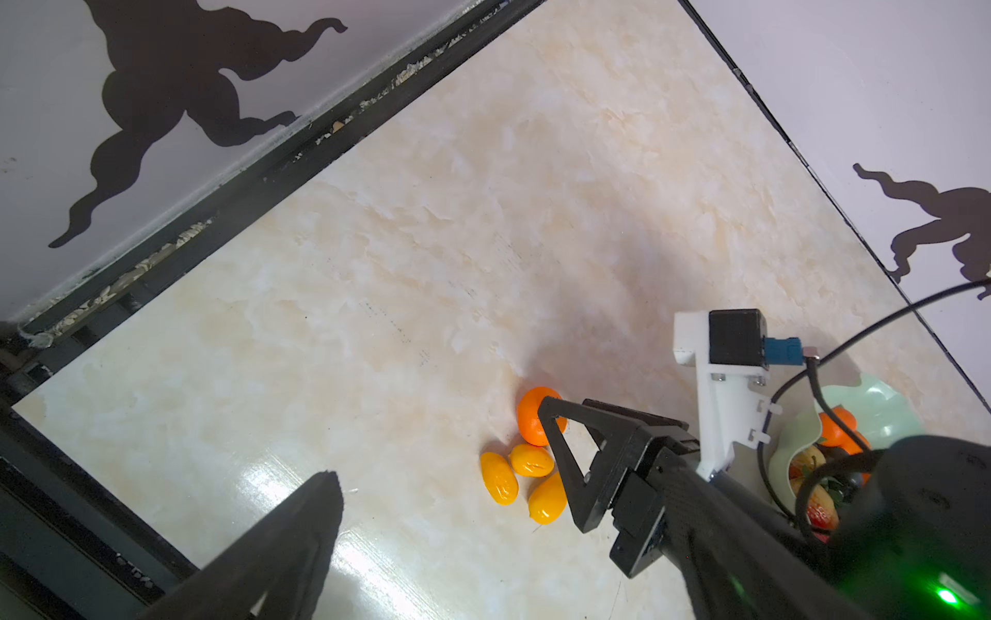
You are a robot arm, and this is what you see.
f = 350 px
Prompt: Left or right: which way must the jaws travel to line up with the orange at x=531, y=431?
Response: Right.

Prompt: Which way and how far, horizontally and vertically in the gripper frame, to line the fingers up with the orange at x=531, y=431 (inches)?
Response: Right: 1.1 inches, then down: 5.1 inches.

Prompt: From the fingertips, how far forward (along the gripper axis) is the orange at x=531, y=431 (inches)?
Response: 5.6 inches.

